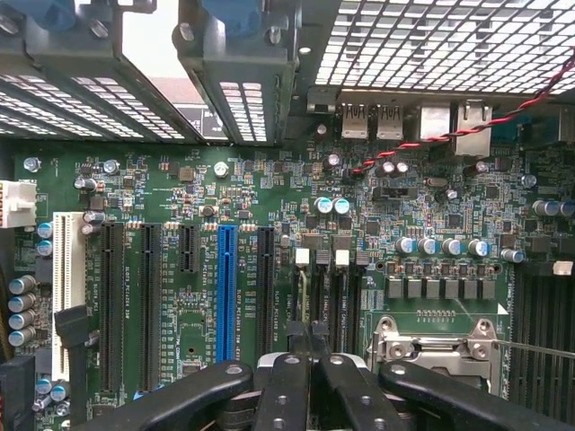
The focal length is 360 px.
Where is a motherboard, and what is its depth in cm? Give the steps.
Position in the image: (192, 249)
Endpoints: (23, 286), (514, 280)
Apparent span = sqrt((514 - 23)^2 + (286 - 280)^2) = 491 px
Actual span: about 27.0 cm
Distance = focal length * actual span / apparent span = 360 * 27.0 / 491 = 19.8 cm
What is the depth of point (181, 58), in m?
0.086
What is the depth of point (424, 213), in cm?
19.7
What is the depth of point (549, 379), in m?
0.200
